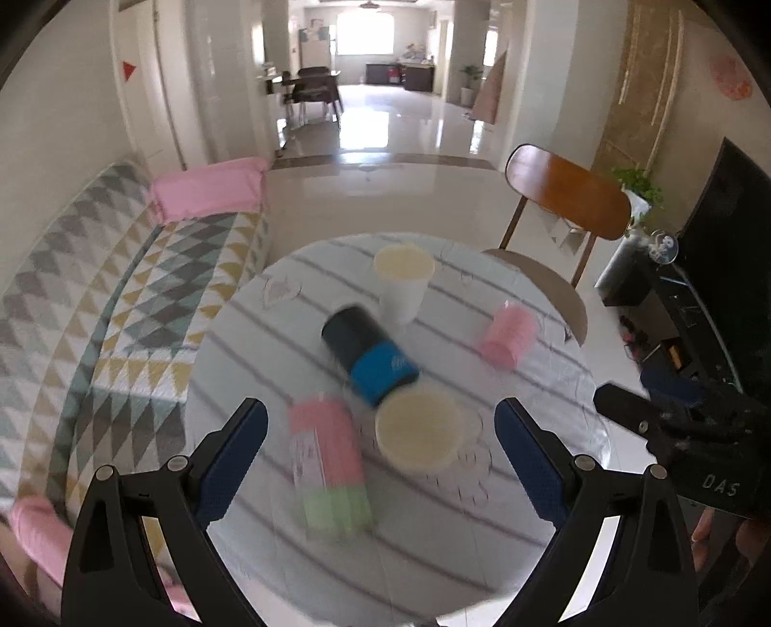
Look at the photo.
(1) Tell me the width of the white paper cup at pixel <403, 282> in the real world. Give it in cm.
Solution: 6.4 cm
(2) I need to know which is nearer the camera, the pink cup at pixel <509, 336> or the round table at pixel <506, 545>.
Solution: The round table
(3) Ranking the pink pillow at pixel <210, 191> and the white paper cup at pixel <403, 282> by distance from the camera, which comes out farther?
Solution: The pink pillow
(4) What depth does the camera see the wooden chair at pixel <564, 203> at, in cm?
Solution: 74.4 cm
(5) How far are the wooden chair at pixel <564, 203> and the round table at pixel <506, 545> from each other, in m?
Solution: 0.909 m
